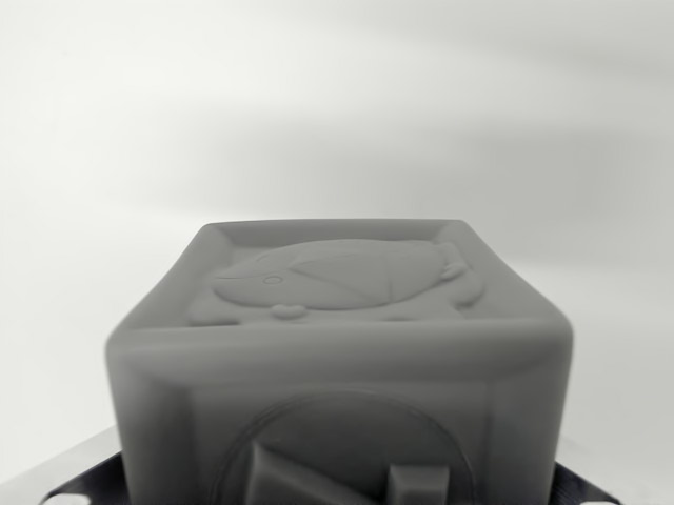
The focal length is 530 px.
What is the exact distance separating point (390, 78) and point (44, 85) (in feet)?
0.48

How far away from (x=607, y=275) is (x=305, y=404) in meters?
0.23

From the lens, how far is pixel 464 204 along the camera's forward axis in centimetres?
24.2

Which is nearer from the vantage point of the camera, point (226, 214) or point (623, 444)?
point (226, 214)

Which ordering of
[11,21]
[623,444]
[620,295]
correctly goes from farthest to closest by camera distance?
[623,444] → [620,295] → [11,21]

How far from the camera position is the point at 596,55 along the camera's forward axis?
0.22 metres

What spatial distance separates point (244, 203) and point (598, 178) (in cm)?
15.8

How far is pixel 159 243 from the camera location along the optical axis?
0.814ft

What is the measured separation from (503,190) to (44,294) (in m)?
0.22

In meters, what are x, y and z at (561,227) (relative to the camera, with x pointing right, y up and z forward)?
(0.099, 0.012, 0.244)

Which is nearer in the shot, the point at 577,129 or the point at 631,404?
the point at 577,129

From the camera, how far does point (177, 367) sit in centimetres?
6.1

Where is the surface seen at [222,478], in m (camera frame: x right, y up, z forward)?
(-0.015, -0.028, 0.066)

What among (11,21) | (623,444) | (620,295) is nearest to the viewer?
(11,21)

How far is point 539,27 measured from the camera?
22.1 centimetres

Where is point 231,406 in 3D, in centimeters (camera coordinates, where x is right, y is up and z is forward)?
(-1.3, -1.8, 6.2)

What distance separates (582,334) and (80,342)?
24.4 cm

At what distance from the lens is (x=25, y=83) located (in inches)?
9.04

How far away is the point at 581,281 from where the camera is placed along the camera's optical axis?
251mm

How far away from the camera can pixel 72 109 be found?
0.23 metres

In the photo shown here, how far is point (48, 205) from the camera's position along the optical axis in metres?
0.24

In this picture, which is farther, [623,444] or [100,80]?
[623,444]

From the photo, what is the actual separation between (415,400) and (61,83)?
0.751 feet
